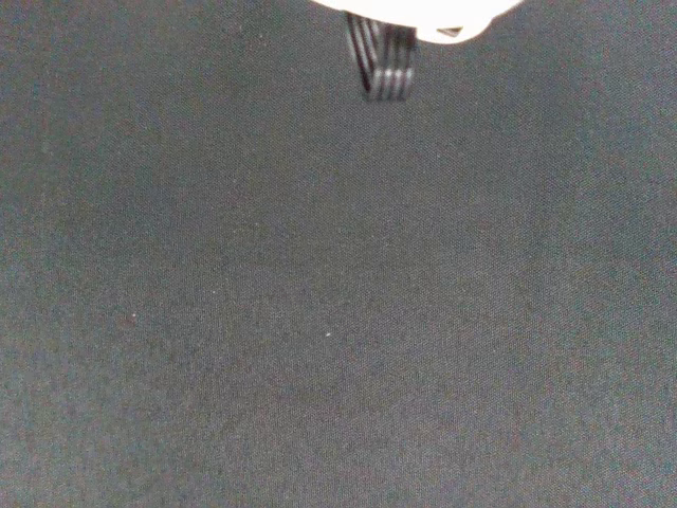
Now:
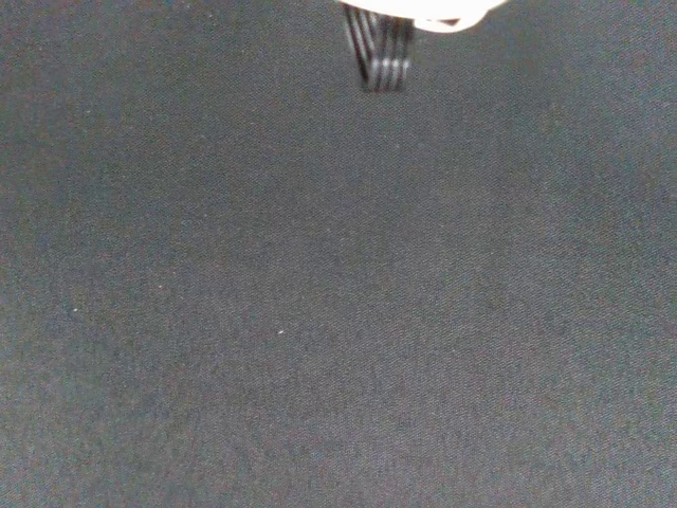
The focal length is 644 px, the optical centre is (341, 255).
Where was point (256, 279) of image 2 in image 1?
[304, 284]
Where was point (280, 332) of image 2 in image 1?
[328, 335]
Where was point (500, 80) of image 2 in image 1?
[536, 93]
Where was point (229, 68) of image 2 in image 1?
[277, 85]
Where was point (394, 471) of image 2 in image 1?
[438, 467]
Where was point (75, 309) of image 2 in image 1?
[134, 314]
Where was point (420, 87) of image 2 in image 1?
[459, 100]
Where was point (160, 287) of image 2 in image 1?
[213, 292]
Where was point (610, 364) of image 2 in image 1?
[646, 362]
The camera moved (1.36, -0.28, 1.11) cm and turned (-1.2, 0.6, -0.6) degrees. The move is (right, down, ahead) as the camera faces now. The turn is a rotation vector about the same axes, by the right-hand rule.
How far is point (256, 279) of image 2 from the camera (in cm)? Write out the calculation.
Match in image 1: (304, 284)
Lens distortion: small
Without the rotation = (304, 284) rotated by (1.2, -0.6, 0.6) degrees = (297, 270)
Parallax in x = 297 - 256 = 41 px
Pixels from centre = 297 - 341 = -44 px
Depth = (focal length * move right - pixels from centre * move ahead) / parallax = (644 * 1.36 - (-44) * 1.11) / 41 = (875.84 - (-48.84)) / 41 = 924.68 / 41 = 22.6 cm
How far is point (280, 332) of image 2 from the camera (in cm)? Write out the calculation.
Match in image 1: (328, 335)
Lens distortion: small
Without the rotation = (328, 335) rotated by (1.2, -0.6, 0.6) degrees = (321, 321)
Parallax in x = 321 - 280 = 41 px
Pixels from centre = 321 - 341 = -20 px
Depth = (focal length * move right - pixels from centre * move ahead) / parallax = (644 * 1.36 - (-20) * 1.11) / 41 = (875.84 - (-22.2)) / 41 = 898.04 / 41 = 21.9 cm
